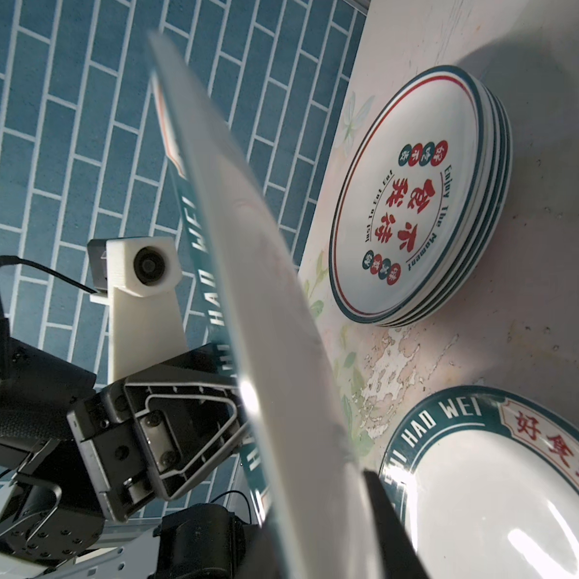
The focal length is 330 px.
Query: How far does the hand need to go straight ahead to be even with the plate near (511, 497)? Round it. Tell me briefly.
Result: The approach-axis offset between the TCP and the plate near (511, 497) is 0.05 m.
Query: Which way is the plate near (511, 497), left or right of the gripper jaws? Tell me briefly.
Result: To grasp the plate near (511, 497), the jaws have to slide right.
